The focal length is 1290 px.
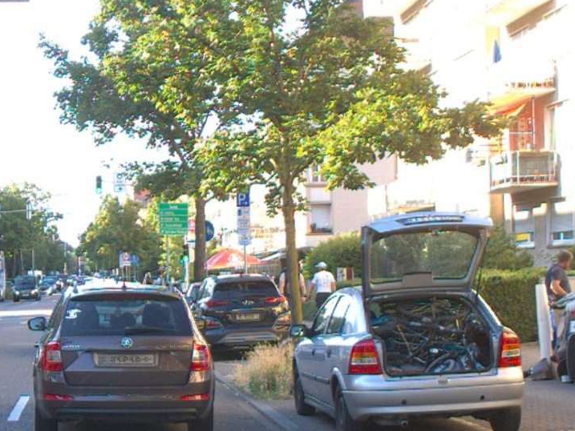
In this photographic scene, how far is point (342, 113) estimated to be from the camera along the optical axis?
1815 cm

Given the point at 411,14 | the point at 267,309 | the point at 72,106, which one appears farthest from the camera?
the point at 411,14

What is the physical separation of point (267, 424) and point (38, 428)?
2.51m

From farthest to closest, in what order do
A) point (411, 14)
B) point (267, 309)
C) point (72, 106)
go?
point (411, 14) > point (72, 106) > point (267, 309)

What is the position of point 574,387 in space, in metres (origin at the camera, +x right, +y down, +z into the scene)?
(3.44, 2.00, 16.21)

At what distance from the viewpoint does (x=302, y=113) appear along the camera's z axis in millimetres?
18054

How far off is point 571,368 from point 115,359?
25.4ft

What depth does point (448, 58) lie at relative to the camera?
51374 mm

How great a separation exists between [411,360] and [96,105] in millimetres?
24207

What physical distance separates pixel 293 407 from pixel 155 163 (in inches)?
836

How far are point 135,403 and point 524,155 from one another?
104 ft

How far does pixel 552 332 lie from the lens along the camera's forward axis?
19.2m

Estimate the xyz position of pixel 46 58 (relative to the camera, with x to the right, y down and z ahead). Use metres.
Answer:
(-6.68, -4.19, 35.62)

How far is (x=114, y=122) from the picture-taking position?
117 feet

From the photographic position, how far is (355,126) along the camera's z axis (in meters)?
16.2

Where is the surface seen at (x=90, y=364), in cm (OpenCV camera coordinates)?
(-173, 125, 1124)

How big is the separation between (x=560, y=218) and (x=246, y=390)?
25.6 meters

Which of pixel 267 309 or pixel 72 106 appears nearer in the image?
pixel 267 309

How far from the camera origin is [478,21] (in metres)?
45.3

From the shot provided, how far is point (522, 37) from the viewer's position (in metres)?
44.9

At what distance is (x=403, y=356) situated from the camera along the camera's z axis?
1247 centimetres

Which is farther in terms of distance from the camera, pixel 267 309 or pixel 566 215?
pixel 566 215
